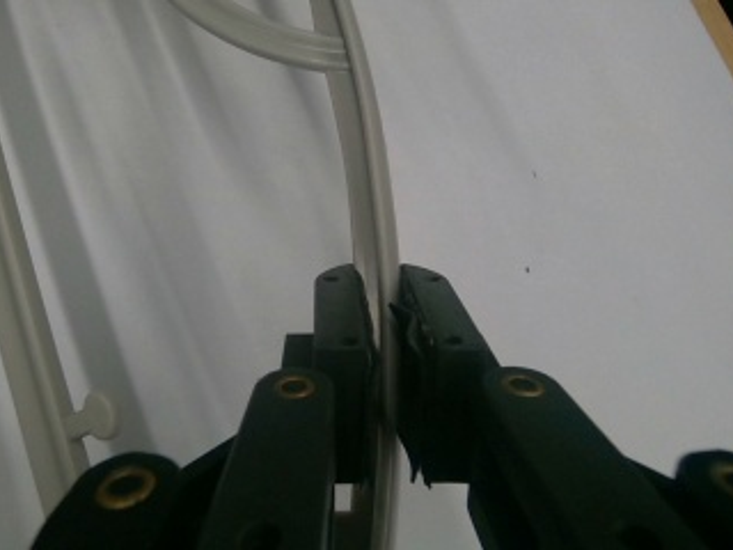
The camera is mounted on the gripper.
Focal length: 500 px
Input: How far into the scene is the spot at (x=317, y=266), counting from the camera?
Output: 177 mm
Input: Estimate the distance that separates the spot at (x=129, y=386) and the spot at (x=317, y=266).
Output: 72 mm
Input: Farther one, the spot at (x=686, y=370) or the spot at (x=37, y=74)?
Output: The spot at (x=686, y=370)
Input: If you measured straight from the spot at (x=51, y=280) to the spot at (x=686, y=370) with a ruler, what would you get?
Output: 275 mm
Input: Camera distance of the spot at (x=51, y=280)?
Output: 138 mm
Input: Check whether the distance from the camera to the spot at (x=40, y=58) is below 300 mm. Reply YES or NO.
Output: YES
